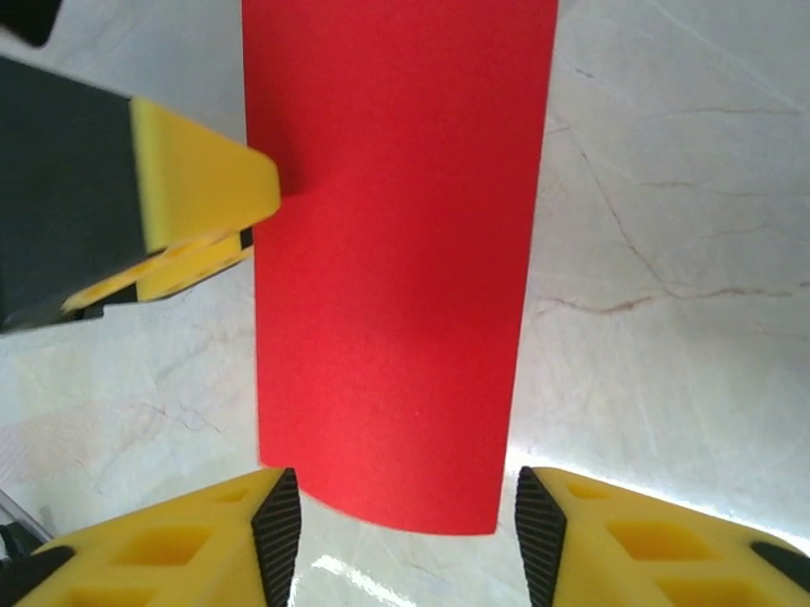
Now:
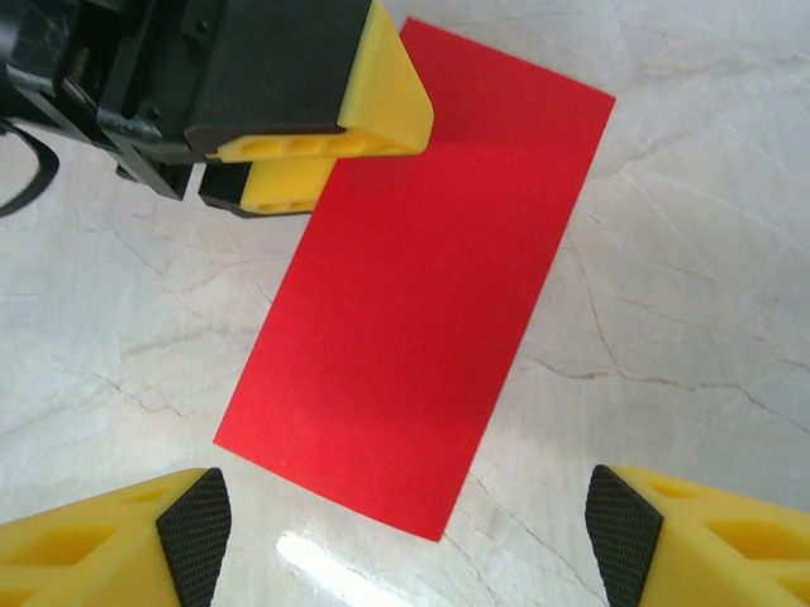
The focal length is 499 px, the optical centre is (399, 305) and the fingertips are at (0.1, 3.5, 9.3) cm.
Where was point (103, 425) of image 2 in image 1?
[167, 449]
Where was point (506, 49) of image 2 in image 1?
out of view
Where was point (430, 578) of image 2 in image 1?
[497, 571]
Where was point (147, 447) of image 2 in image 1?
[205, 463]
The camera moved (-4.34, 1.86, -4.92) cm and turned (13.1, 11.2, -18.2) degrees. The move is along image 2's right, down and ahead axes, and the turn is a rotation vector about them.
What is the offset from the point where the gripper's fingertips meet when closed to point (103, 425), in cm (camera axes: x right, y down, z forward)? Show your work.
In image 1: (167, 449)
Lens distortion: small
With the camera's turn undone = (167, 449) rotated by (-13.1, -11.2, 18.2) degrees = (-56, 492)
Parallax in x = -56 − 103 = -159 px
Pixels from centre = -56 − 399 = -455 px
Depth = (focal length × move right − pixels from centre × move ahead) / parallax = (499 × (-4.34) − (-455) × (-4.92)) / (-159) = (-2165.66 − 2238.6) / (-159) = -4404.26 / (-159) = 27.7 cm
Right of the camera ≈ -16.6 cm
Down from the camera ≈ 6.8 cm
Offset = (right, down, depth) − fingertips = (-16.6, 6.8, 27.7) − (0.1, 3.5, 9.3) = (-16.7, 3.3, 18.4) cm
Between the fingers? no
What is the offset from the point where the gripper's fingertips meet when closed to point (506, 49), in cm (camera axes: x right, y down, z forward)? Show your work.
In image 1: out of view, so can't triangulate
Estimated depth ≈ 22.8 cm
Right of the camera ≈ 5.0 cm
Down from the camera ≈ -11.8 cm
Offset = (right, down, depth) − fingertips = (5.0, -11.8, 22.8) − (0.1, 3.5, 9.3) = (4.9, -15.3, 13.5) cm
Between the fingers? no
